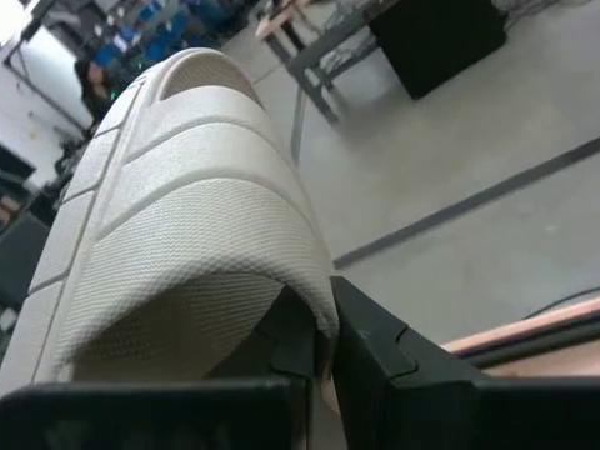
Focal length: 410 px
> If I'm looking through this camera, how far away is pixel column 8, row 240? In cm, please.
Around 260.3 centimeters
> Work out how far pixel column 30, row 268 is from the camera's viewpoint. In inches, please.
Around 104.6 inches
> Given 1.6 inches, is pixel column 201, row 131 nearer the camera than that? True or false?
False
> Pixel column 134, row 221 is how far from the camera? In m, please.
Around 0.082 meters
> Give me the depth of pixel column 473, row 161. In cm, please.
Around 196.1 centimeters
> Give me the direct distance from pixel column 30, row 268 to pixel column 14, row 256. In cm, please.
Around 12.1 centimeters
